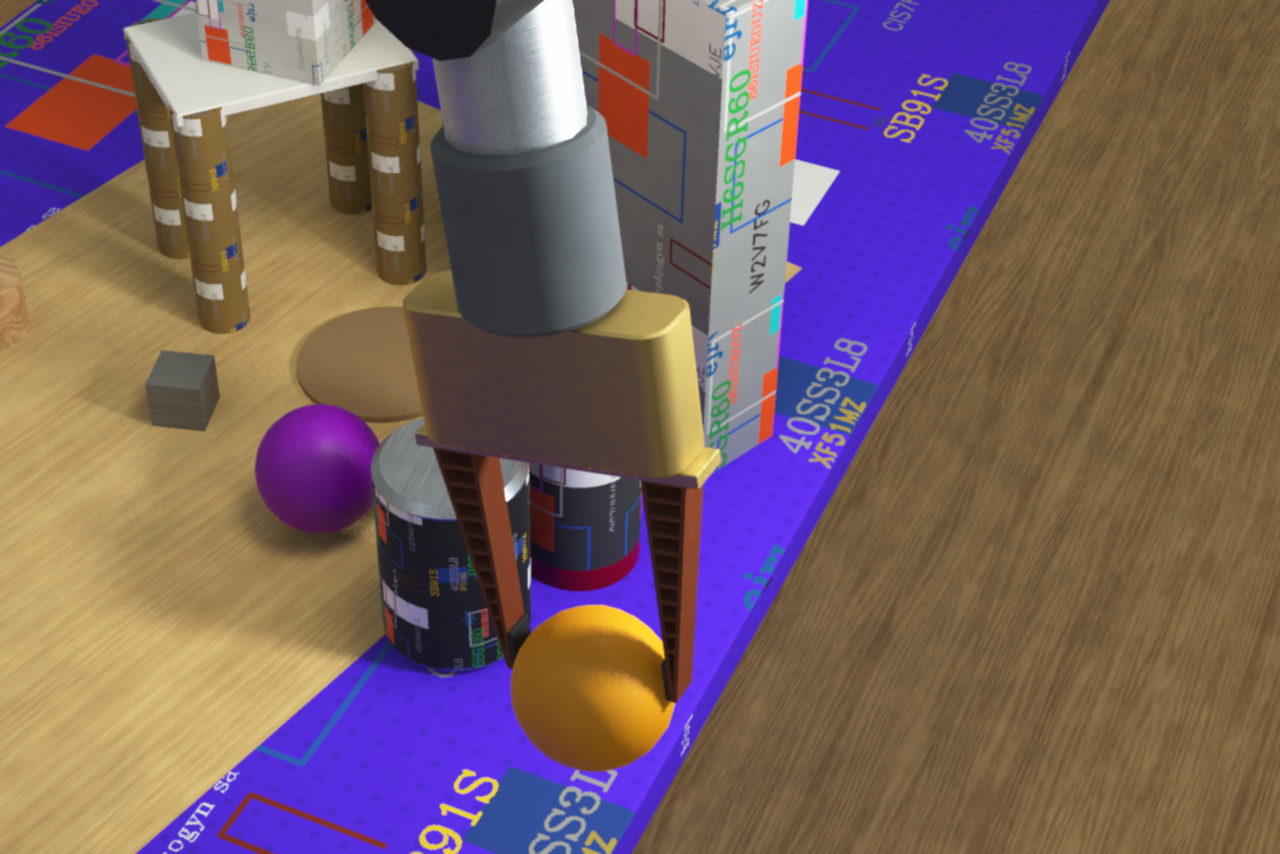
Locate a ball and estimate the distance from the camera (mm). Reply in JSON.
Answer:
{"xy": [317, 468], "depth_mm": 1092}

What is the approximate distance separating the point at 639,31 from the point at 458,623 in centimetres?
29.6

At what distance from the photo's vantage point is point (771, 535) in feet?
3.75

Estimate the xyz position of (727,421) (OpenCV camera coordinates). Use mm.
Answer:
(47, -3, 1161)

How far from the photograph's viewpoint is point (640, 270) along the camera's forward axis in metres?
1.13

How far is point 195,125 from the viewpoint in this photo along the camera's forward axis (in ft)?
3.83

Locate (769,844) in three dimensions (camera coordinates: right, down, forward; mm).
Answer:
(129, 417, 2170)

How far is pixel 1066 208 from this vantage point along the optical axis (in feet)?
9.89

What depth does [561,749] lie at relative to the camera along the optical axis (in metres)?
0.84

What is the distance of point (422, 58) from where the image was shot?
1494 mm

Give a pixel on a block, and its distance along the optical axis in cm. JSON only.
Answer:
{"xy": [182, 390], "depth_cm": 117.8}

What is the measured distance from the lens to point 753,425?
46.55 inches

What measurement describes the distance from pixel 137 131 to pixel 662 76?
509 millimetres

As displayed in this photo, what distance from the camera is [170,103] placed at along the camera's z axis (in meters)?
1.17

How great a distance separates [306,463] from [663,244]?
0.693 feet

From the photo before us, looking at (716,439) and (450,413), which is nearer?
(450,413)

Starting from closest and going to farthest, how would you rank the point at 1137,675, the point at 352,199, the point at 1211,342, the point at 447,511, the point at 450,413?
the point at 450,413 → the point at 447,511 → the point at 352,199 → the point at 1137,675 → the point at 1211,342

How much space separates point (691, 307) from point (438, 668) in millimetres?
223

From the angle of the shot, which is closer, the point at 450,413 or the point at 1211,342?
the point at 450,413
